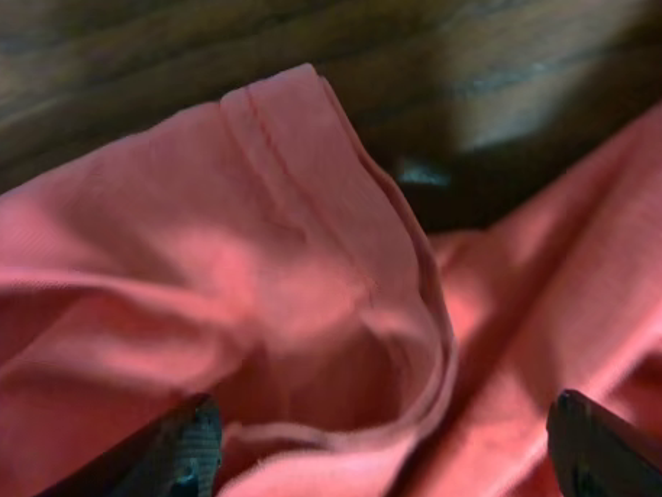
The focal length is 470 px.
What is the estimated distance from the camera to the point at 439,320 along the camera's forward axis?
3.81 inches

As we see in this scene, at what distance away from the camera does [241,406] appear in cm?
10.9

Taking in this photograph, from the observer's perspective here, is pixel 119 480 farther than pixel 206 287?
No

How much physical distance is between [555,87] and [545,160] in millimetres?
16

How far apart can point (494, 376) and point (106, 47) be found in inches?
4.17

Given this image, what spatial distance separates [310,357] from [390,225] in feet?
0.111

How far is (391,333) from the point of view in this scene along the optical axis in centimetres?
9.8

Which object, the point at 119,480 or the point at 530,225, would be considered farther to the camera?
the point at 530,225

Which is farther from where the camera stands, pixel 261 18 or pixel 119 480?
pixel 261 18

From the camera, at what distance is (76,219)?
10.2cm

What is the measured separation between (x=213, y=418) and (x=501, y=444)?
0.060 metres

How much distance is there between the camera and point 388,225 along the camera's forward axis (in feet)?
0.316

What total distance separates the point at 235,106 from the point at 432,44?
0.042m

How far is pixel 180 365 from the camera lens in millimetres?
108

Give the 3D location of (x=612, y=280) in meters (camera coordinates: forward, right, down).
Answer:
(0.081, 0.052, 0.006)

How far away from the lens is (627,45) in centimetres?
9.0

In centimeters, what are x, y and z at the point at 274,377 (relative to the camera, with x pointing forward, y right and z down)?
(10.7, -1.2, 2.9)

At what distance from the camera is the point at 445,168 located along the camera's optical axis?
4.16 inches

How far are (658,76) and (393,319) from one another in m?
0.076

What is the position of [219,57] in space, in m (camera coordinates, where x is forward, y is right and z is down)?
(0.101, -0.023, -0.040)

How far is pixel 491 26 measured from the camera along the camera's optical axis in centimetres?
9.2
